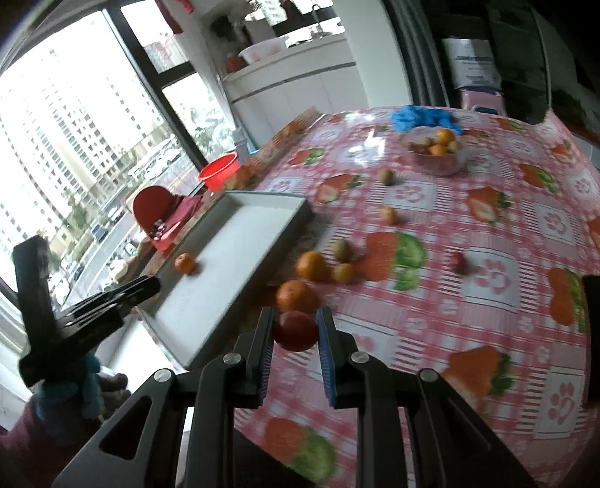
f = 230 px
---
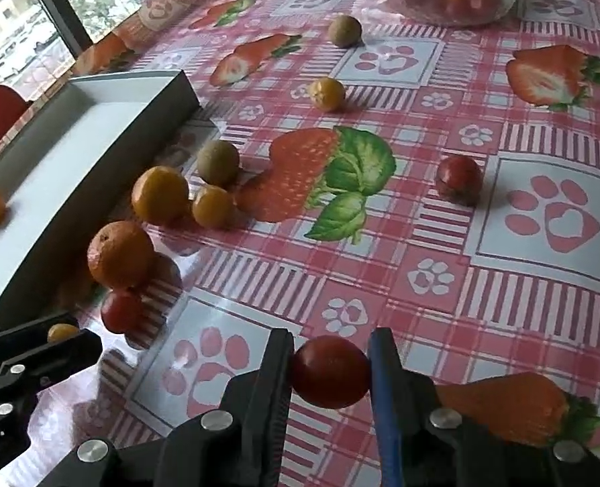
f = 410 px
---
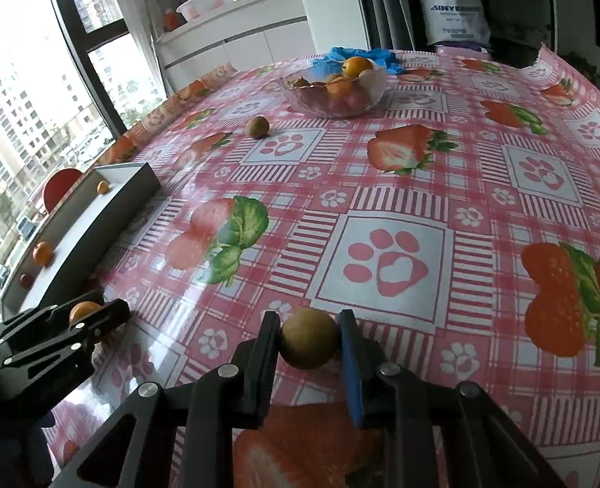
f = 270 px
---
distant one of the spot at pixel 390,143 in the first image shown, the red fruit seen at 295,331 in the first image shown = The spot at pixel 390,143 in the first image shown
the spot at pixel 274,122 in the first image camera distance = 1663 millimetres
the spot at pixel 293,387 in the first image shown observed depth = 206 millimetres
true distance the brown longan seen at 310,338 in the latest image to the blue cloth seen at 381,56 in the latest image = 508 millimetres
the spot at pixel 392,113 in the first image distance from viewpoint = 524 millimetres
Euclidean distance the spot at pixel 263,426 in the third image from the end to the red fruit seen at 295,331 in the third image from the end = 154 millimetres
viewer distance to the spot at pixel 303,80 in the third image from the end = 1255 millimetres
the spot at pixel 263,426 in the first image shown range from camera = 184 millimetres
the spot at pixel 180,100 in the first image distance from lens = 1456 millimetres
